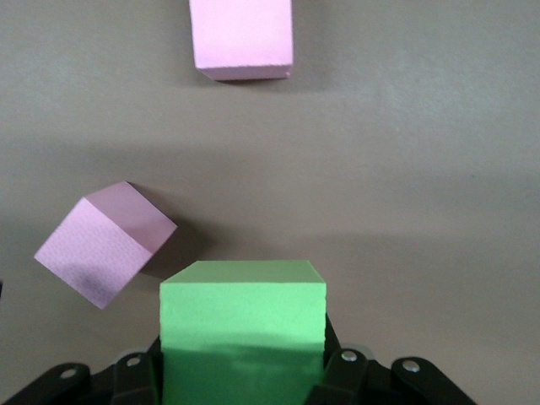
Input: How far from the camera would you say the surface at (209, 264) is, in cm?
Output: 16.3 cm
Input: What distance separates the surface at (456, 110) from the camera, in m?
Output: 0.256 m
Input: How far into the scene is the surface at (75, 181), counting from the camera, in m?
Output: 0.275 m
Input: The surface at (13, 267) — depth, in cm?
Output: 29.1 cm
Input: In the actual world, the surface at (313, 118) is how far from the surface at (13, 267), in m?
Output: 0.295 m
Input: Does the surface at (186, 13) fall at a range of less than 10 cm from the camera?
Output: No
